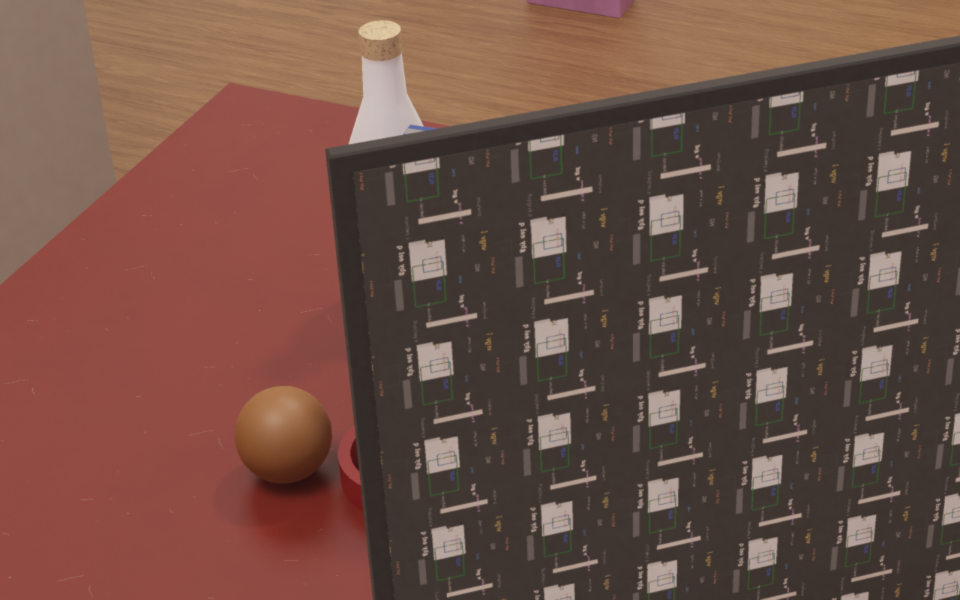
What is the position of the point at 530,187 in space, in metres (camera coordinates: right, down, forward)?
(0.021, -0.046, 0.798)

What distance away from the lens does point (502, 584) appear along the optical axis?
91.9 cm

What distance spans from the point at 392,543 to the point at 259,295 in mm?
664

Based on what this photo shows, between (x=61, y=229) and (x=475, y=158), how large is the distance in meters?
2.307

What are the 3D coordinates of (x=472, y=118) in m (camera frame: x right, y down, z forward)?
(-0.014, -0.330, 3.512)

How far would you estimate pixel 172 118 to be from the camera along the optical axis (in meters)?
3.560

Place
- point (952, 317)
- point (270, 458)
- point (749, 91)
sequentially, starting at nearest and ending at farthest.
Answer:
point (749, 91)
point (952, 317)
point (270, 458)

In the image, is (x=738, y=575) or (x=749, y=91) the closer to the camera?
(x=749, y=91)

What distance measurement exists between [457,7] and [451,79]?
11.73 inches

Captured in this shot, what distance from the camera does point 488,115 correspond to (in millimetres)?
3518

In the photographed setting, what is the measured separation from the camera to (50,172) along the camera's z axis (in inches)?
115.76

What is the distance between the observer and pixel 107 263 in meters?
1.573

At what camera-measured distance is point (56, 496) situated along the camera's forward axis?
133.8 cm

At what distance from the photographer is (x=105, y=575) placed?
1.270 metres

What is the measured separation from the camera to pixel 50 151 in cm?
292.9

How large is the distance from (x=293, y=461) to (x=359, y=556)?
0.081 metres

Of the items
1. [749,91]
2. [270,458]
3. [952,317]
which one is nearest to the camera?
[749,91]

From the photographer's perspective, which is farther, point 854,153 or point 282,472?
point 282,472

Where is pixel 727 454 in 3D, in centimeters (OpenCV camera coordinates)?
(11.6, 7.3, 91.2)

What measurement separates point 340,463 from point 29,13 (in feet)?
5.514

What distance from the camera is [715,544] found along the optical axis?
0.943m

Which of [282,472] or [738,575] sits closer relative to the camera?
[738,575]

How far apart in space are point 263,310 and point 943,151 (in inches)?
30.04
